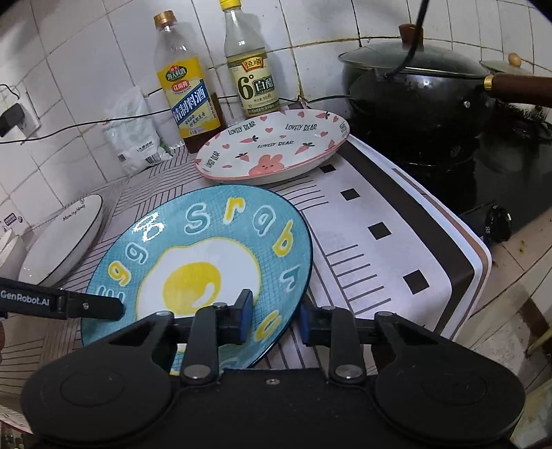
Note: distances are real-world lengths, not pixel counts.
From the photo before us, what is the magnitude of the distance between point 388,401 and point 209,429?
1.49 inches

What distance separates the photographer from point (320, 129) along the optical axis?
1.085 feet

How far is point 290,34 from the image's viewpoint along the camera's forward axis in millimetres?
367

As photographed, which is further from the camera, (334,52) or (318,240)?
(334,52)

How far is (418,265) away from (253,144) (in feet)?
0.926

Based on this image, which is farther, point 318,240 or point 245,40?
point 245,40

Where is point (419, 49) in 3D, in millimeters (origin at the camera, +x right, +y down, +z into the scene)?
(218, -280, 254)

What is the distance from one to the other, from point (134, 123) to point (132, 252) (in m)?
0.280

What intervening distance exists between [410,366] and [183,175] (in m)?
0.368

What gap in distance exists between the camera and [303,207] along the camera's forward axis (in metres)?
0.241

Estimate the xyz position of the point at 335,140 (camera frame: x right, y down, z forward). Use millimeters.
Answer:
(78, -121, 293)

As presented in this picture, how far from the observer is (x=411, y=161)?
1.029 ft

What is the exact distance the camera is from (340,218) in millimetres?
217

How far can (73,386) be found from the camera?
0.131ft

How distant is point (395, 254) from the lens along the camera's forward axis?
17.4 centimetres

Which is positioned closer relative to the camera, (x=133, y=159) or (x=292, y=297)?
(x=292, y=297)

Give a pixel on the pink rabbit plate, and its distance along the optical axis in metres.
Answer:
[273, 148], 0.332 metres

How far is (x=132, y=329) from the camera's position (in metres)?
0.075
